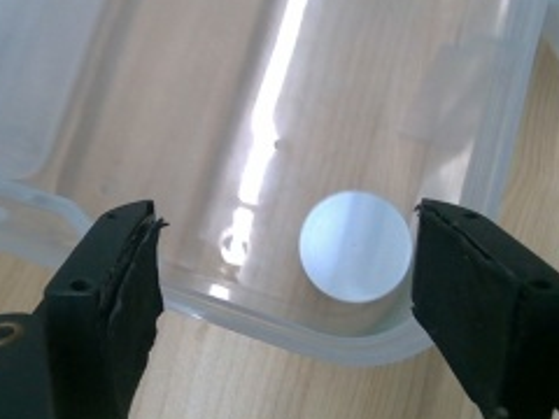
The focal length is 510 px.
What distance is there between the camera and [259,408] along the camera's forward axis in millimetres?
232

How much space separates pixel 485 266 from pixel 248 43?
20.7cm

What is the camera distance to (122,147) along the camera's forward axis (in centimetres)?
25.6

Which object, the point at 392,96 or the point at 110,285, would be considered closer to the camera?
the point at 110,285

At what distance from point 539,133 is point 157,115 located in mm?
183

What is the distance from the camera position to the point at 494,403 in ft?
0.258

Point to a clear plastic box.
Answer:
(266, 322)

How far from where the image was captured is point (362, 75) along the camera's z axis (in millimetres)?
253

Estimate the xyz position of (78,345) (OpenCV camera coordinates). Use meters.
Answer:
(-0.028, 0.019, 0.068)

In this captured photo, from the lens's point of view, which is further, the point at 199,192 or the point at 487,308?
the point at 199,192

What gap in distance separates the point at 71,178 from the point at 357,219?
0.483 ft

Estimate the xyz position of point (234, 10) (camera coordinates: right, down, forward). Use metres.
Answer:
(-0.024, -0.104, 0.263)

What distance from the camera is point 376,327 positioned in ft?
0.771

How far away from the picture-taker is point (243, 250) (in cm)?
24.4

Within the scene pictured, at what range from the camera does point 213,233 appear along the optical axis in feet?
0.806

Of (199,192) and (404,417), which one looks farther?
(199,192)

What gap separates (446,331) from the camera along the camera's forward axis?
9.3 centimetres

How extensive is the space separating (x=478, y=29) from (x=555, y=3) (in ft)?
0.288
